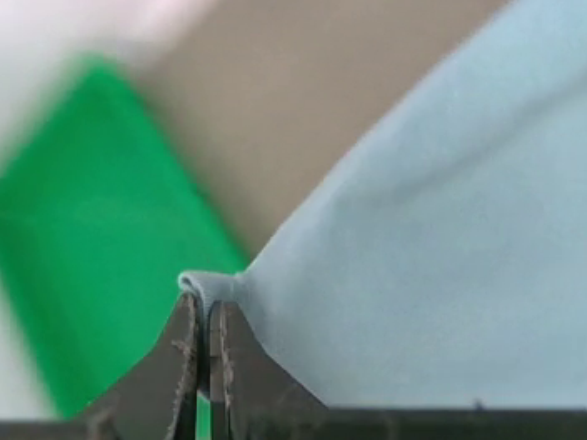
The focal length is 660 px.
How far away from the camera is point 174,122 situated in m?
0.651

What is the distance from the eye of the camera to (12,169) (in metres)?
0.681

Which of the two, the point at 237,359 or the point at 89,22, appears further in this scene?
the point at 89,22

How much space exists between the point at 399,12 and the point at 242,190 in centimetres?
20.4

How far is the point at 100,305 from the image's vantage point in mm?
663

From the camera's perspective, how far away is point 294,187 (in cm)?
58.4

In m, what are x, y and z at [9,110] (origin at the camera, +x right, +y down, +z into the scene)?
(-0.300, -0.116, 0.664)

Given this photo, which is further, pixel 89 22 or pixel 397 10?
pixel 89 22

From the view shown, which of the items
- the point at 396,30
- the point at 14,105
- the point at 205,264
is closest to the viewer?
the point at 396,30

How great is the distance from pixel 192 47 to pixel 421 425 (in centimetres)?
65.2

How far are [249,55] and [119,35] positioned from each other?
0.151m

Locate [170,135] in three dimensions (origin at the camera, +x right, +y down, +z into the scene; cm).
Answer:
(-12.4, -8.4, 65.0)

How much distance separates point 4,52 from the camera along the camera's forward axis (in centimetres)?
60.3

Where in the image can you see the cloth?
(524, 240)

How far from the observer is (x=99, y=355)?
0.656 meters

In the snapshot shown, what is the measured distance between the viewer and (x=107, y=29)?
0.652m

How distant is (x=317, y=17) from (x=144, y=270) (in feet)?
0.958

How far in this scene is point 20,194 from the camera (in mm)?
716
